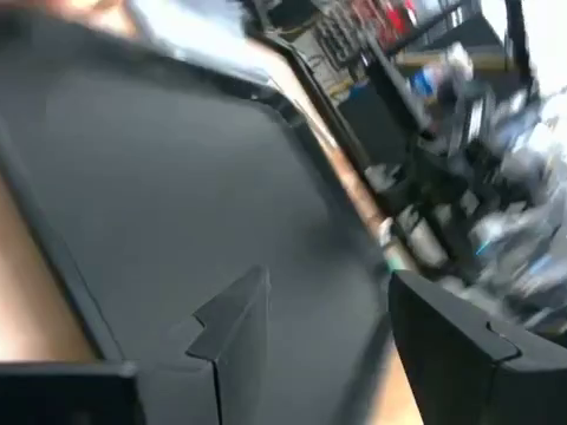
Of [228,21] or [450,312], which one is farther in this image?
[228,21]

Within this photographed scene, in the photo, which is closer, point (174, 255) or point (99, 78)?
point (174, 255)

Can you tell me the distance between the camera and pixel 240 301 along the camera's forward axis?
0.266ft

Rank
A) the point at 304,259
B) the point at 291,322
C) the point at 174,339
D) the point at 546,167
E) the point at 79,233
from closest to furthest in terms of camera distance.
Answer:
1. the point at 174,339
2. the point at 79,233
3. the point at 291,322
4. the point at 304,259
5. the point at 546,167

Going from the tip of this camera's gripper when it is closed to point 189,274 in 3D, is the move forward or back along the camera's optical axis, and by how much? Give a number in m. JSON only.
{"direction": "forward", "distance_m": 0.120}

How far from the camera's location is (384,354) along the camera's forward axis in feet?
1.084

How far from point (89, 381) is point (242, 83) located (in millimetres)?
436

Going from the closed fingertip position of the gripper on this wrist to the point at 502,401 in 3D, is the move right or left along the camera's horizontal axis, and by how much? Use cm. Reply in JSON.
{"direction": "right", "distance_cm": 2.0}

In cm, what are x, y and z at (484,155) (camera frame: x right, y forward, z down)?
(28.0, 52.1, -8.0)

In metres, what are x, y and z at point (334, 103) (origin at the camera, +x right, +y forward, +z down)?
(0.097, 0.718, -0.205)

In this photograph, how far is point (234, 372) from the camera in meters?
0.069

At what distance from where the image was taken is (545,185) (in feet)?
1.689

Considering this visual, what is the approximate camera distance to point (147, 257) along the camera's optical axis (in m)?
0.214

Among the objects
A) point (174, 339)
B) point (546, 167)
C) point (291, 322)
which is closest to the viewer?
point (174, 339)

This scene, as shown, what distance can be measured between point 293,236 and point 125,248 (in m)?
0.159

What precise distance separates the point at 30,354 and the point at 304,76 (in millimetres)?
620

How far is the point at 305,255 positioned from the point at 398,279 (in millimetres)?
236

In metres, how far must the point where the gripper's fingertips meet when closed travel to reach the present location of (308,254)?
0.229

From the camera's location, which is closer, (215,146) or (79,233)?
(79,233)

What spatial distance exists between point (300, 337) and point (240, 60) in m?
0.370

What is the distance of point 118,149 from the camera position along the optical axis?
248mm

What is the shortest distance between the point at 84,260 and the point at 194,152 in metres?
0.140

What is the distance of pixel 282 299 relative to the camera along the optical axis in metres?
0.277

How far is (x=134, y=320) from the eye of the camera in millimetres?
187

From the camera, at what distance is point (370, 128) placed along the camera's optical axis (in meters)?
0.733

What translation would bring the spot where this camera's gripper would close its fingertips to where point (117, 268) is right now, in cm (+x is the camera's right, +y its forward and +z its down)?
(-9.8, 8.8, 0.9)

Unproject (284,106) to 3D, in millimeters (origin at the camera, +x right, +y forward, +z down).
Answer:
(1, 502, -138)
